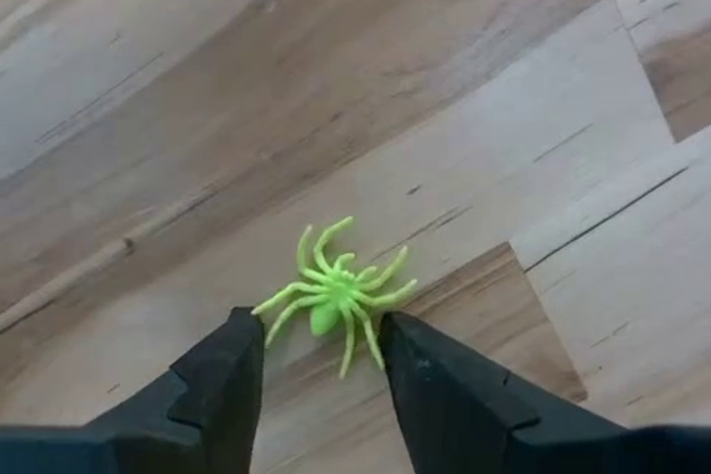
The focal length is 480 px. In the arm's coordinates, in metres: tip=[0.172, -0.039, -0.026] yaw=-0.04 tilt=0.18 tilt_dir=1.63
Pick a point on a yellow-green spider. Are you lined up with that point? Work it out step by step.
Yellow-green spider: pixel (336, 289)
Going straight down, the gripper lands at: (333, 333)
Gap right in the picture: about 0.000 m
Gap up in the picture: about 0.013 m
Picture right, in the arm's axes = (cos(yaw), sin(yaw)) = (cos(-0.04), sin(-0.04)) = (0.999, -0.040)
Picture up, in the arm's axes = (-sin(yaw), cos(yaw)) = (0.040, 0.999)
Move = gap right * picture right + gap up * picture up = 0.000 * (0.999, -0.040) + 0.013 * (0.040, 0.999) = (0.001, 0.013) m
Goal = tip + move = (0.172, -0.039) + (0.001, 0.013) = (0.173, -0.026) m
Distance to move = sqrt(0.001^2 + 0.013^2) = 0.013 m
Lined up (within 0.02 m)? 0.013 < 0.02, so yes
